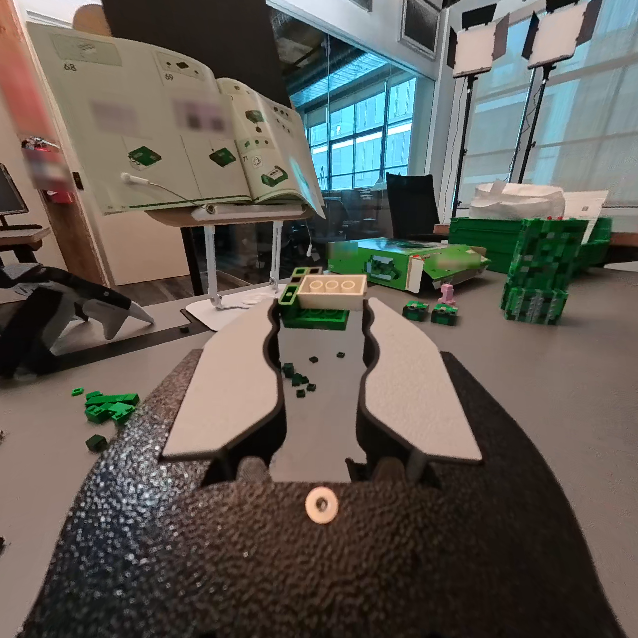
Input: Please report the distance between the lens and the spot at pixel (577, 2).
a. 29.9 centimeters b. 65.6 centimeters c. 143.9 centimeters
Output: c
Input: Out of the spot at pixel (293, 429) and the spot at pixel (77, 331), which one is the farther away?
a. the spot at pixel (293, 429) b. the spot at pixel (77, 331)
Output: b
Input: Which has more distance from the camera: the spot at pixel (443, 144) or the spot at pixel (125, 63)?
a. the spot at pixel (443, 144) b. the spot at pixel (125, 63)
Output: a
